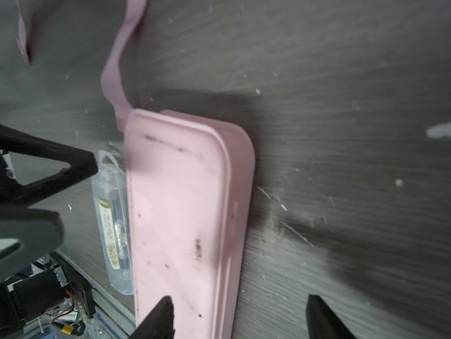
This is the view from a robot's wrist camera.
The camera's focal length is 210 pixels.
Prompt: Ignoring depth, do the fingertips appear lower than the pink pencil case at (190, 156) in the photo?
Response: yes

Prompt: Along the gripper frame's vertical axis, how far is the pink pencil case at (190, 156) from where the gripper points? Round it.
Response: up by 5 cm

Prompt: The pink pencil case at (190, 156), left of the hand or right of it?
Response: left

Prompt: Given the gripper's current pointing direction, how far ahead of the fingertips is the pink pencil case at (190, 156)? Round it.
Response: 4 cm

